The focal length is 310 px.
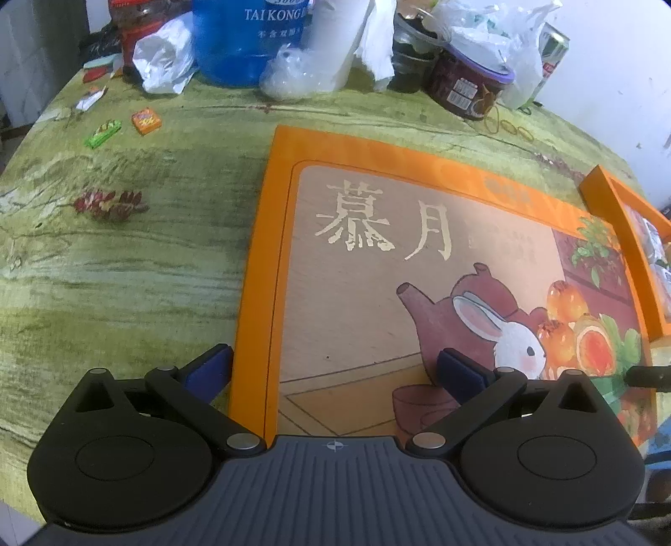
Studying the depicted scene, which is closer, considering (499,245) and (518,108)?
(499,245)

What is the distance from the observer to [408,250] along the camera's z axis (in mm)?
166

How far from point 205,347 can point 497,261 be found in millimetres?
183

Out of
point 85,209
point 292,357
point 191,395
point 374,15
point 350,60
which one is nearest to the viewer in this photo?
point 191,395

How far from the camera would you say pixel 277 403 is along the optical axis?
12.3 centimetres

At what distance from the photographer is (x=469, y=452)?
0.053m

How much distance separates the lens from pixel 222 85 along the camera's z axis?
0.270 meters

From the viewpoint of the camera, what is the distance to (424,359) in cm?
14.3

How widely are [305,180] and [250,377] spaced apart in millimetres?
108

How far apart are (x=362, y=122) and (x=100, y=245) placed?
253mm

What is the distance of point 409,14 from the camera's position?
279 mm

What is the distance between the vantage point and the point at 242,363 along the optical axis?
0.413 feet

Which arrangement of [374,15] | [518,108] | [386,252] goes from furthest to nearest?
[518,108], [374,15], [386,252]

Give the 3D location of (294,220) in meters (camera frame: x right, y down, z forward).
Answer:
(-0.021, -0.027, 0.158)

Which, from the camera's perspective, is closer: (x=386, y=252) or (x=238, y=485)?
(x=238, y=485)

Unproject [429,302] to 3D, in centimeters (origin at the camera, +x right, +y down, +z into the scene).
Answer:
(4.8, 1.5, 15.6)

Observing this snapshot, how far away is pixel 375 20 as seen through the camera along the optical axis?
22.8cm

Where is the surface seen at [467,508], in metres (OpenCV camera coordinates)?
(0.022, 0.039, 0.038)

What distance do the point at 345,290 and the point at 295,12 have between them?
0.256 m

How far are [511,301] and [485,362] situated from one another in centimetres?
4.6

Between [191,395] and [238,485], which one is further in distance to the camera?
[191,395]

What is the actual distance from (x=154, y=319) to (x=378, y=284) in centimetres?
13.2

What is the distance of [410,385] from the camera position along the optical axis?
136 millimetres
